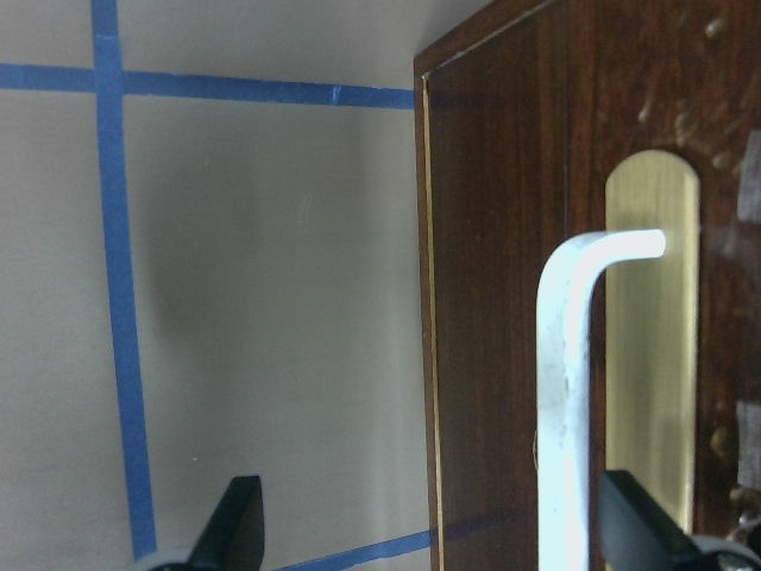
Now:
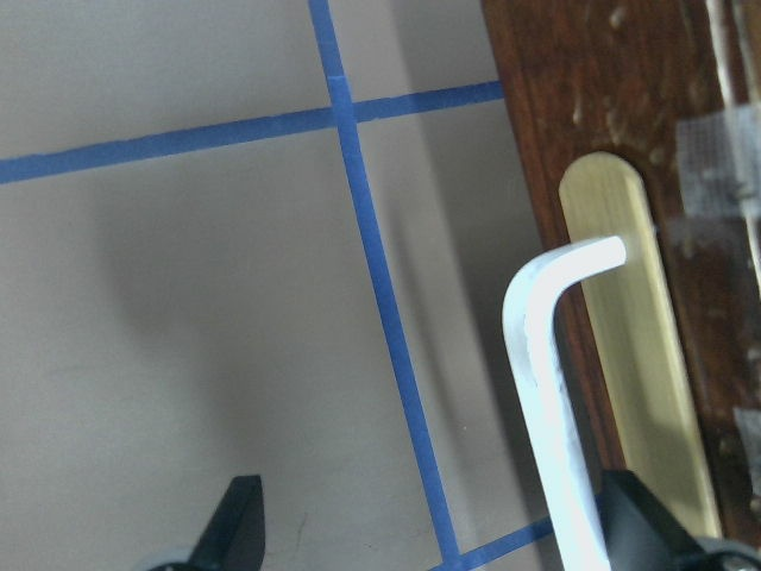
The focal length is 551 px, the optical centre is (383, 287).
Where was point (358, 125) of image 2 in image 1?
[125, 97]
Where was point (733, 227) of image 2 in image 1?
moved
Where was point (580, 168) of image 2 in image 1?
moved
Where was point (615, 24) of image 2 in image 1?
moved
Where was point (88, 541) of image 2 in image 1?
out of view
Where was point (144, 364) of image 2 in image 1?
out of view
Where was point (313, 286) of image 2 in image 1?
[30, 268]
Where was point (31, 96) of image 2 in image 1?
out of view
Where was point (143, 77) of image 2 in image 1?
out of view
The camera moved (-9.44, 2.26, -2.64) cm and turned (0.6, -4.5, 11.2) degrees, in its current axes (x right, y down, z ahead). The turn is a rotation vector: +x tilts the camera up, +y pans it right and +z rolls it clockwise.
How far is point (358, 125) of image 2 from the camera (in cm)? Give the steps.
Match in image 1: (125, 97)
Lens distortion: small
Corrected for the turn = (125, 97) rotated by (-0.6, 4.5, -11.2) degrees = (147, 157)
Disparity in x = 147 - 358 = -211 px
Pixels from centre = 147 - 383 = -236 px
Depth = (focal length × move right - pixels from centre × move ahead) / disparity = (551 × (-9.44) - (-236) × (-2.64)) / (-211) = (-5201.44 - 623.04) / (-211) = -5824.48 / (-211) = 27.6 cm
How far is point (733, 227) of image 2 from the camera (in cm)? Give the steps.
Match in image 1: it moved, so can't triangulate
Estimated depth ≈ 10.8 cm
